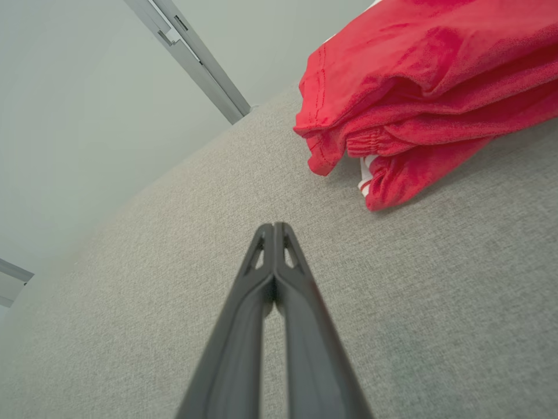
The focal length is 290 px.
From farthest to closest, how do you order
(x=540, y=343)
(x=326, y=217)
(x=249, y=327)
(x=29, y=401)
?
(x=29, y=401)
(x=326, y=217)
(x=540, y=343)
(x=249, y=327)

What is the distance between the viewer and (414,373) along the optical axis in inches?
5.29

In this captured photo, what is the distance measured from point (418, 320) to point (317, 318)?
103 mm

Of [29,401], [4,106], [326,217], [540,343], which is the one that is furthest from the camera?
[4,106]

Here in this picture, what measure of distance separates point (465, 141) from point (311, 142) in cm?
8.7

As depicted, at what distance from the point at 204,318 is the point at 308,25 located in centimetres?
65.8

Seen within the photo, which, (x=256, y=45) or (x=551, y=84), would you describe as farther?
(x=256, y=45)

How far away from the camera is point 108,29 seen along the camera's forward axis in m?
0.560

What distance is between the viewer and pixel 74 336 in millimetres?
301

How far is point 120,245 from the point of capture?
0.364m

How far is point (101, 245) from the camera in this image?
1.345ft

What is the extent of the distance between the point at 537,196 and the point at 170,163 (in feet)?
2.541

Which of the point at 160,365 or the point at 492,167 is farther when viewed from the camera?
the point at 160,365

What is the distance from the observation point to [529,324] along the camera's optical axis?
122 millimetres

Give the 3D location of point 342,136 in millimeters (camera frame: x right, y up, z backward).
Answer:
(36, 42, -167)

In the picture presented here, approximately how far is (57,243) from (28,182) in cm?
24.5

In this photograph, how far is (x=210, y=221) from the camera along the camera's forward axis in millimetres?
277

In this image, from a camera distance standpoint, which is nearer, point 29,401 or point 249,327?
point 249,327

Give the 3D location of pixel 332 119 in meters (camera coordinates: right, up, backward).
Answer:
(0.031, 0.052, -0.167)

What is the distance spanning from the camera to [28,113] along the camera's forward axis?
631 millimetres

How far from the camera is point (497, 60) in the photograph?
117mm

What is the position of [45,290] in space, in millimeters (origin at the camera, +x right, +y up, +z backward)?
(-386, -133, -446)

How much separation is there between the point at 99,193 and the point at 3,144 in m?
0.250
